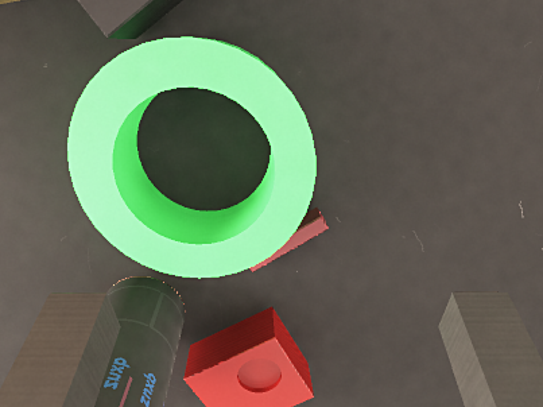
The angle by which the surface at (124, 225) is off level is 0°.
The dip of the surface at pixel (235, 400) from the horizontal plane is 0°.
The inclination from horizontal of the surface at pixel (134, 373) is 90°.
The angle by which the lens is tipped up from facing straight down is 20°.
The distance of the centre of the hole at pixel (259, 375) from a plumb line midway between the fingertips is 137 millimeters.
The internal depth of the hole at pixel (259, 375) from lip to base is 4 millimeters.
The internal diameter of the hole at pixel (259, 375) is 29 millimeters.
